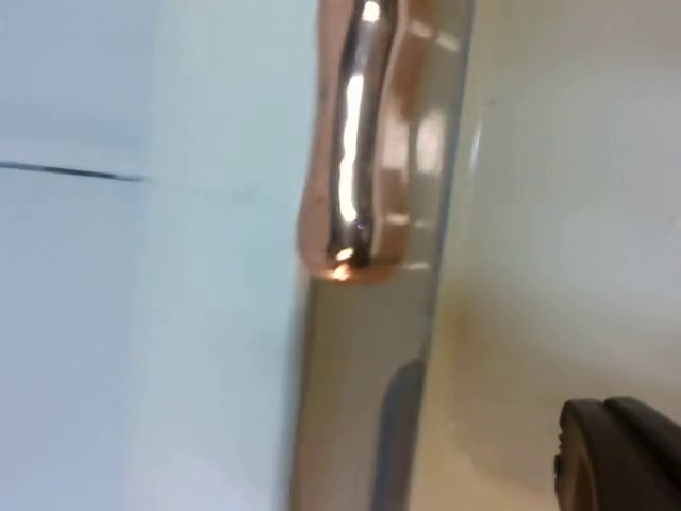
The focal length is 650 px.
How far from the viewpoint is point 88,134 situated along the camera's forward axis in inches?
14.58

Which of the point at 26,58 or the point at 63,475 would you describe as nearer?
the point at 26,58

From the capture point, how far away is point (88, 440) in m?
0.410

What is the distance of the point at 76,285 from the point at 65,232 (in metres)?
0.033

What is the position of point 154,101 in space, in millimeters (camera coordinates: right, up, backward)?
(-115, 100, -397)

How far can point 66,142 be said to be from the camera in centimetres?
36.2

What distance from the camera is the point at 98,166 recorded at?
0.379m

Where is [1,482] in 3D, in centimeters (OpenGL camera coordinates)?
(-19.4, -12.2, -37.2)

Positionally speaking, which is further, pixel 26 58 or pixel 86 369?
pixel 86 369

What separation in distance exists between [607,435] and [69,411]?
36.5cm

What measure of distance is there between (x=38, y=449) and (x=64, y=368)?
4.9cm

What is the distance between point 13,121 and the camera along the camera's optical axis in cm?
33.8

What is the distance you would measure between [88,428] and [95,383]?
0.095 feet

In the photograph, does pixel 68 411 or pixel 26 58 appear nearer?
pixel 26 58

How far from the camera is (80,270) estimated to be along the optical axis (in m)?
0.383

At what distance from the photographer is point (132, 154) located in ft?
1.291

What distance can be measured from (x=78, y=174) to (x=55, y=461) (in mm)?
173

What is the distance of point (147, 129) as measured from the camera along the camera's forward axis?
398mm

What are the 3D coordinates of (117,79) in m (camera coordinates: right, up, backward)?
(-0.130, 0.108, -0.377)

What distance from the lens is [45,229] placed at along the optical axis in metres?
0.362

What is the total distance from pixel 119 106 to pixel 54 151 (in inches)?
1.85
